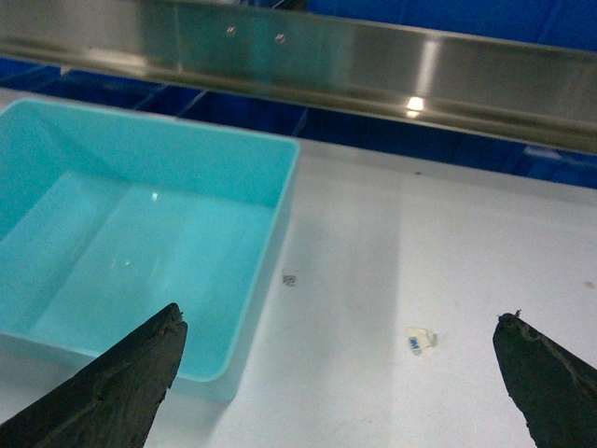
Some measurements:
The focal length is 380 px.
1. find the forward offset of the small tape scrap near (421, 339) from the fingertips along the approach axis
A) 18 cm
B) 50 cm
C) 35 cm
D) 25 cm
A
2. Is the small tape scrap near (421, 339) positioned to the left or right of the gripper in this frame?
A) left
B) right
B
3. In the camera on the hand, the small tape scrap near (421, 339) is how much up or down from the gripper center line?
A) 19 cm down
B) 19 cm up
A
